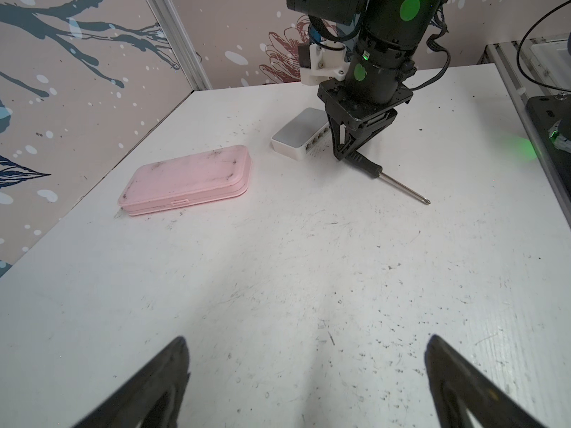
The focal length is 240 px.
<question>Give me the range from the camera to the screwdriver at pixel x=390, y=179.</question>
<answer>Approximately 30.1 cm.</answer>
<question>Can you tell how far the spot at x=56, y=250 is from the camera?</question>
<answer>Approximately 40.0 cm.</answer>
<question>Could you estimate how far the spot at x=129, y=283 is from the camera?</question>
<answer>Approximately 31.8 cm.</answer>
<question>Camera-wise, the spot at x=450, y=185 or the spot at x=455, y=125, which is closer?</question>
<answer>The spot at x=450, y=185.</answer>
